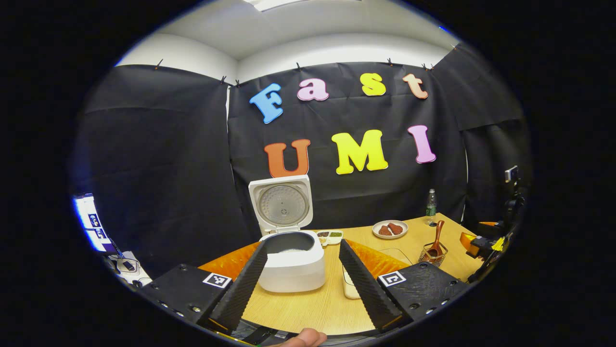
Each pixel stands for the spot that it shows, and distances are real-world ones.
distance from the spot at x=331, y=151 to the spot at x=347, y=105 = 15.3 in
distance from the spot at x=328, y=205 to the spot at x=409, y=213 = 23.0 in
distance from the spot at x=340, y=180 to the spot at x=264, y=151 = 22.3 in
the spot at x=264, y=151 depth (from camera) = 40.8 in
